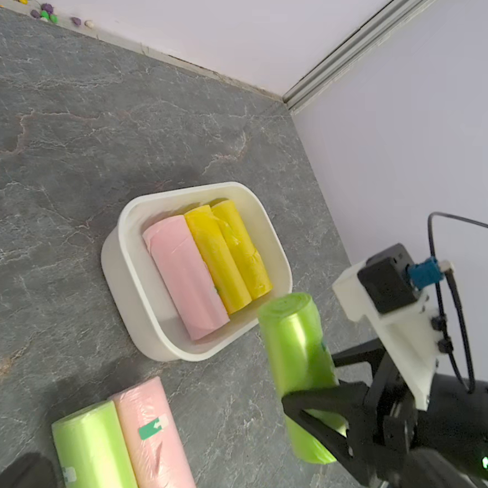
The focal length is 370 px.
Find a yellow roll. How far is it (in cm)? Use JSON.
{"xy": [203, 225], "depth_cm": 43.8}
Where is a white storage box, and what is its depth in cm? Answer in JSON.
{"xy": [137, 287], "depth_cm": 35.2}
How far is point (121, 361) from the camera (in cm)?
36.8
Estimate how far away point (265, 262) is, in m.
0.503
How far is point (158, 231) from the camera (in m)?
0.412
